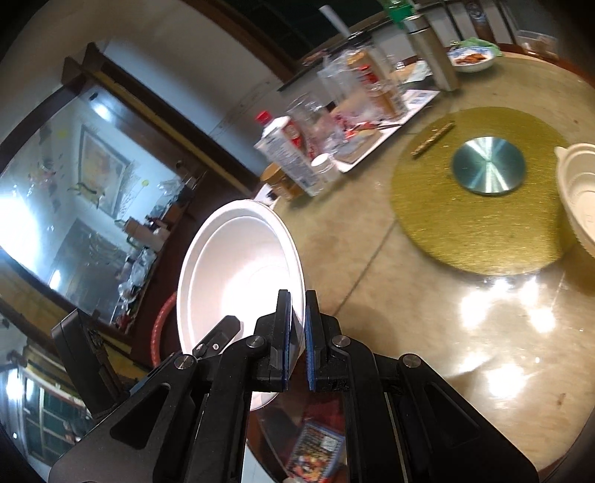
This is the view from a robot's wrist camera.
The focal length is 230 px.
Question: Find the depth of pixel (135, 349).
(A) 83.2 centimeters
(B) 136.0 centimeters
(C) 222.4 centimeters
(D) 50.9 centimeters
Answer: (A)

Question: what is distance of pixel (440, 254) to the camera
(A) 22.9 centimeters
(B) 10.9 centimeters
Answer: (A)

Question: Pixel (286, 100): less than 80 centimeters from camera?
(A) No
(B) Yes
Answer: (A)

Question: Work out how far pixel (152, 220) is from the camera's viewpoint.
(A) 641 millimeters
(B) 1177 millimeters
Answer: (B)

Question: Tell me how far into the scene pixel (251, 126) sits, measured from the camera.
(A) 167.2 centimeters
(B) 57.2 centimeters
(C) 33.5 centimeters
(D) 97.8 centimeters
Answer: (A)

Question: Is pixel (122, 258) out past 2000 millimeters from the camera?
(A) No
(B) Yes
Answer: (A)

